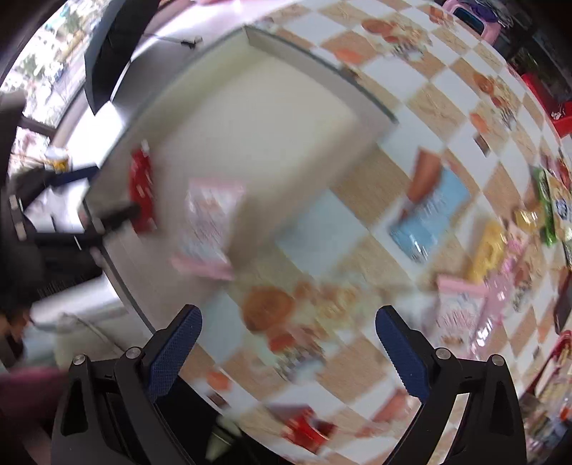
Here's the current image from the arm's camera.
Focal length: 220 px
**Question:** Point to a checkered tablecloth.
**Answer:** (357, 361)

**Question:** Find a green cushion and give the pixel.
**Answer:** No green cushion in view, so I can't say.

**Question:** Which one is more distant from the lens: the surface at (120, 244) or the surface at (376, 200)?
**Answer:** It's the surface at (120, 244).

